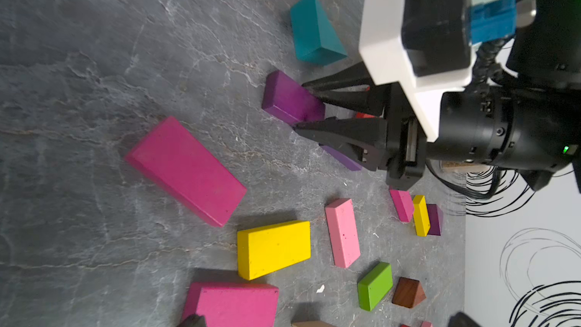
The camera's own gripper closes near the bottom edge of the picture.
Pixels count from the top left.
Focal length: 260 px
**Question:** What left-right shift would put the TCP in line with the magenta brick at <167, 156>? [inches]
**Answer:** 3.2 in to the left.

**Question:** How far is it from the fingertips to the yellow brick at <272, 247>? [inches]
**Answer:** 3.9 in.

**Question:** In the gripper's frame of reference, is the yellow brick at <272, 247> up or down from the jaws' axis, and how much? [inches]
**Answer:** 1.5 in down.

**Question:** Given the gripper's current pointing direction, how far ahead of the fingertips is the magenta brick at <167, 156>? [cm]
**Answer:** 6.3 cm.

